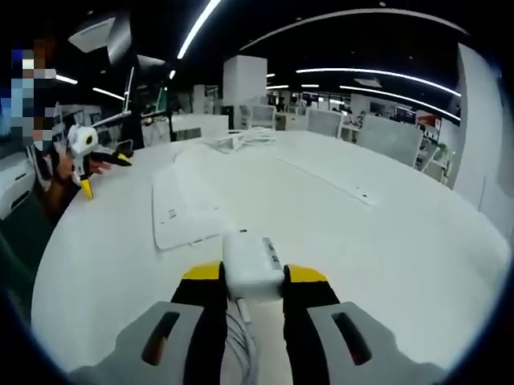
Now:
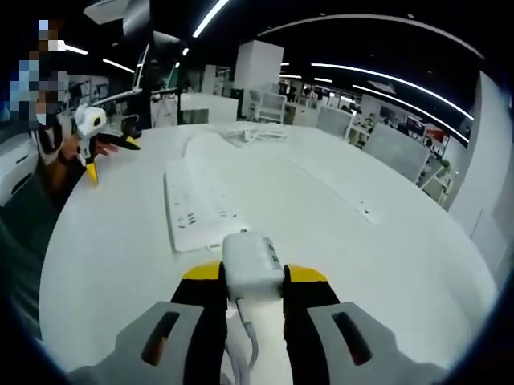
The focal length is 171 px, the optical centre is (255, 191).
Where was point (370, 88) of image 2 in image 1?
[357, 86]
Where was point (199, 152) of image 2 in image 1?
[188, 163]
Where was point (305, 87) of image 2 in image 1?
[293, 95]
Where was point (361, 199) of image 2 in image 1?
[358, 185]
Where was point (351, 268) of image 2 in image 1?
[354, 252]
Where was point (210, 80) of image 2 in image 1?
[199, 100]
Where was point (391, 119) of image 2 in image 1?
[382, 113]
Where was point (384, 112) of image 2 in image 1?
[374, 108]
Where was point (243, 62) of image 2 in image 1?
[230, 78]
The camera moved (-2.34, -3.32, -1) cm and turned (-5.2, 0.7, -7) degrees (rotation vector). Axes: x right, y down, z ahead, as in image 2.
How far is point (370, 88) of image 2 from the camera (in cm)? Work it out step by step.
Same point in image 1: (357, 86)
Lens distortion: too large to triangulate
Estimated depth ≈ 355.9 cm
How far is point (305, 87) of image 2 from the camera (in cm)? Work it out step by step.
Same point in image 1: (293, 95)
Lens distortion: too large to triangulate
Estimated depth ≈ 436.1 cm
